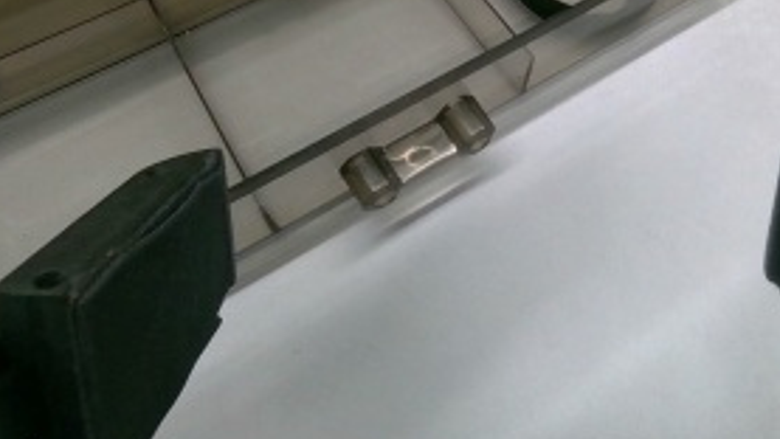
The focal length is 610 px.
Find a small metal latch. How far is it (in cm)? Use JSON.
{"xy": [381, 170], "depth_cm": 13.2}
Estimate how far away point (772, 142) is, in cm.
15.9
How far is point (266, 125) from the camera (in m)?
0.16
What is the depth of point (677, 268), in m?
0.14
